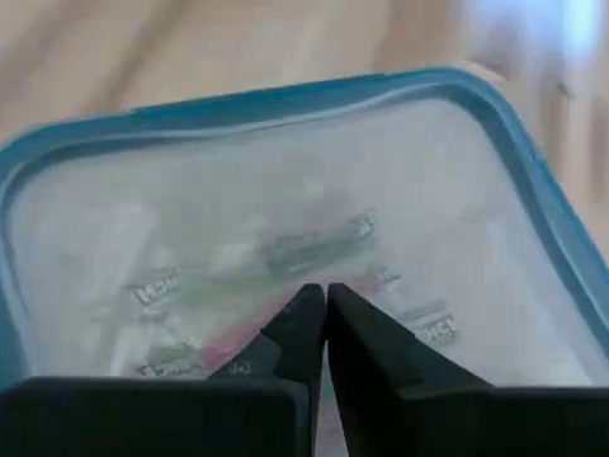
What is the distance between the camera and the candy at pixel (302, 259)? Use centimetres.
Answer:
17.6cm.
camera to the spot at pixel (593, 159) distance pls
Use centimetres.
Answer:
24.2cm.
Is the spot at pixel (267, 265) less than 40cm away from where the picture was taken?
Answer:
Yes.
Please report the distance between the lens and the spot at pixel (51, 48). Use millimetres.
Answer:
177mm.
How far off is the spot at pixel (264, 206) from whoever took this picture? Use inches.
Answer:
7.1in.
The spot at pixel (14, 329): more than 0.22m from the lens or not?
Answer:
No.
